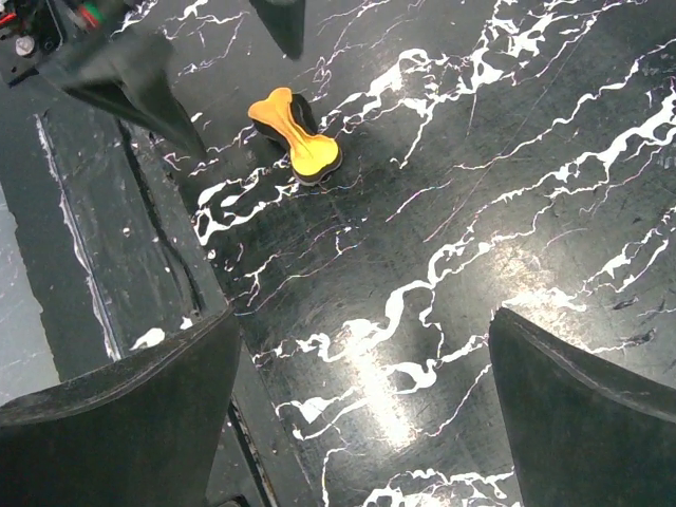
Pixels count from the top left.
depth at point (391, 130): 325 mm
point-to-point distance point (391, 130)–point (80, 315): 280 mm
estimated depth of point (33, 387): 371 mm
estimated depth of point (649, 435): 62 mm
